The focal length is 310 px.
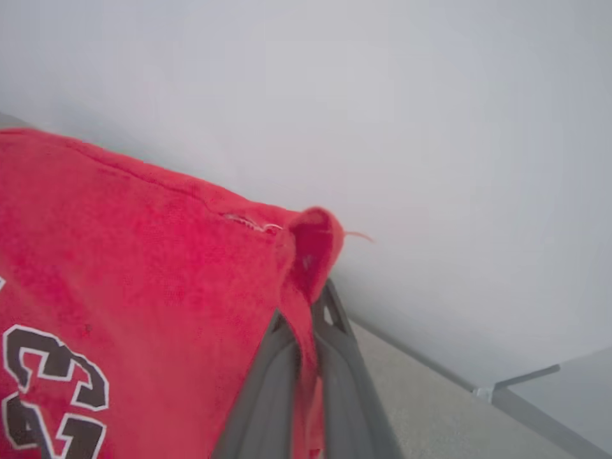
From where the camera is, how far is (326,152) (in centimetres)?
37.1

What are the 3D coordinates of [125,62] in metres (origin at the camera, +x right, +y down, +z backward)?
(-0.234, -0.217, -0.400)

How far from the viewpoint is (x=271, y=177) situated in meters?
0.44

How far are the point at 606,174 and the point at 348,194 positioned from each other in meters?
0.25

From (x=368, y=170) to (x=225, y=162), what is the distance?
0.21 meters

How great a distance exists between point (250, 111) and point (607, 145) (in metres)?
0.34

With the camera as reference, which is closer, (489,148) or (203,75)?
(489,148)

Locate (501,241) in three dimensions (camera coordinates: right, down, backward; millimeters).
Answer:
(219, 13, -351)

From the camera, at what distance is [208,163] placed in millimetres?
476

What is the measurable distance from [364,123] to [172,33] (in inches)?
9.22

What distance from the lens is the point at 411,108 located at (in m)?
0.29

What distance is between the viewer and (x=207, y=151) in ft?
1.50

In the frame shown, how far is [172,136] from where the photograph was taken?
466mm

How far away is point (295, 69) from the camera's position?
0.31 metres

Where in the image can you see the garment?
(306, 242)

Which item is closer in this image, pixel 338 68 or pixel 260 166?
pixel 338 68

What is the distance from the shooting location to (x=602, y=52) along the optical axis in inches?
7.85
